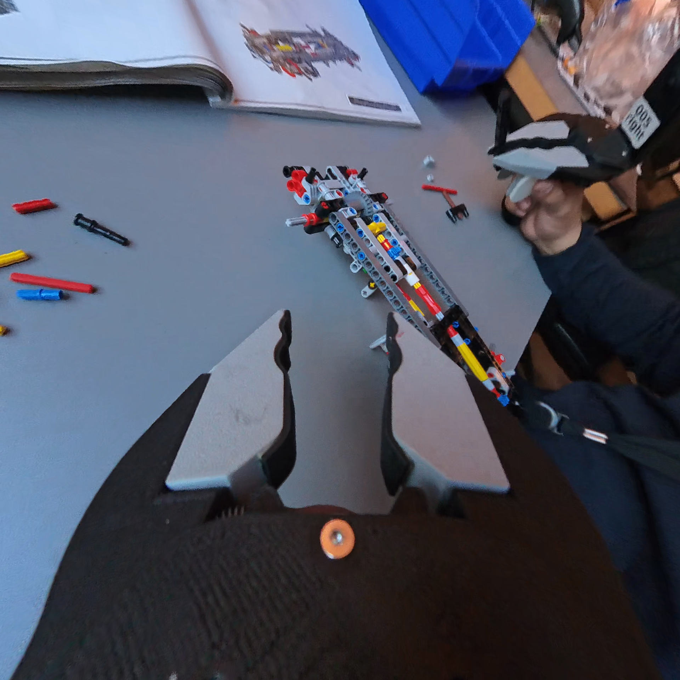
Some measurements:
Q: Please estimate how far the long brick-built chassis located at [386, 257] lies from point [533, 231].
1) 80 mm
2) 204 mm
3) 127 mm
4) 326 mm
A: 4
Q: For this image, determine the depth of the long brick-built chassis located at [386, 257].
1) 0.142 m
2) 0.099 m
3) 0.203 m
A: 3
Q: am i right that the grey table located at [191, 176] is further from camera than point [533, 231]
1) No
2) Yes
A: 1
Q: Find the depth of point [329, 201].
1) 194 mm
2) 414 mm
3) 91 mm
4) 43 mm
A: 1
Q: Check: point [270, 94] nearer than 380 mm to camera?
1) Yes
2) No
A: 1
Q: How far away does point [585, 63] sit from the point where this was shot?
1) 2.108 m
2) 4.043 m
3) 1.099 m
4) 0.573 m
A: 4
